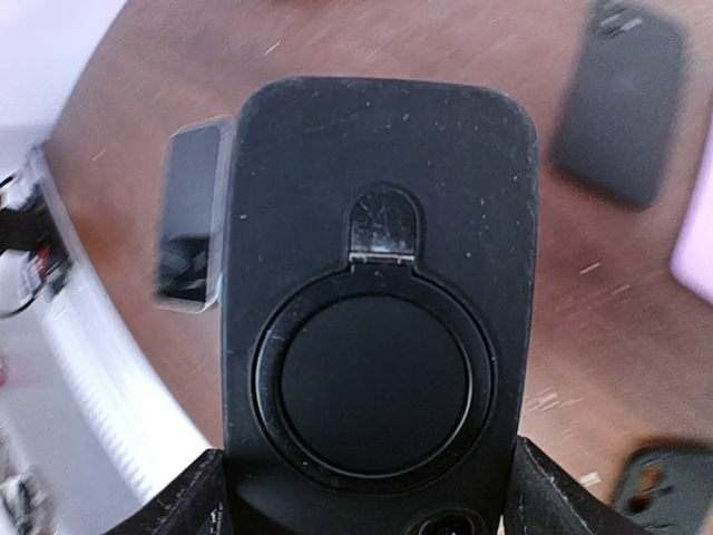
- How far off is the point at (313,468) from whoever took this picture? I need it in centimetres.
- Maybe 7.9 cm.
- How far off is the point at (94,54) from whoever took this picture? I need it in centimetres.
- Maybe 41.4 cm.
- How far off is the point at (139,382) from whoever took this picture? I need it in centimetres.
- Maybe 30.5 cm.
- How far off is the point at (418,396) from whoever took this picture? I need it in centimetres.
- Maybe 7.9 cm.
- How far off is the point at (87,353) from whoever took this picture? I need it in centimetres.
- Maybe 34.6 cm.
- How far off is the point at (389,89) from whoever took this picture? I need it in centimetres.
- Maybe 8.1 cm.
